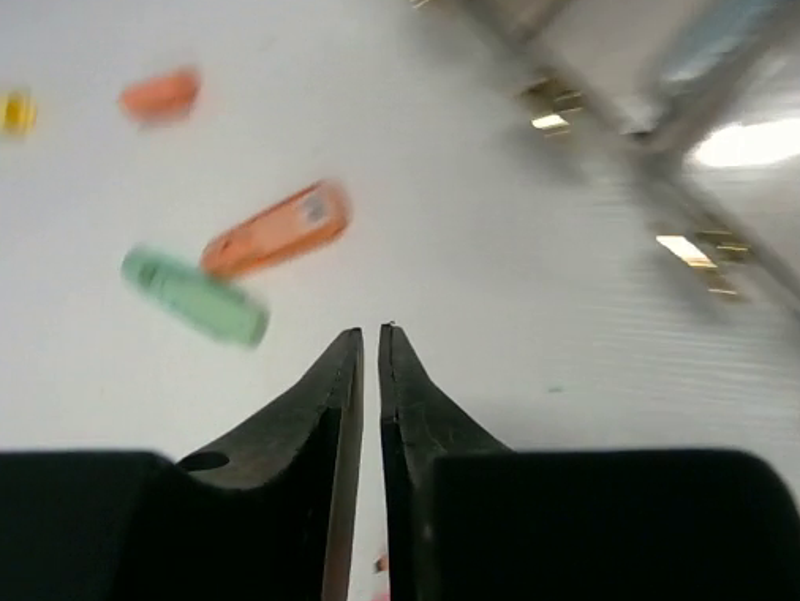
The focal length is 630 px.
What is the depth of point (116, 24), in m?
0.384
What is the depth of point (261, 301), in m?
0.327
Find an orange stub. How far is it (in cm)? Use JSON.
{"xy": [307, 222], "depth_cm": 30.2}
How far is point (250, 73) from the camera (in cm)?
33.9
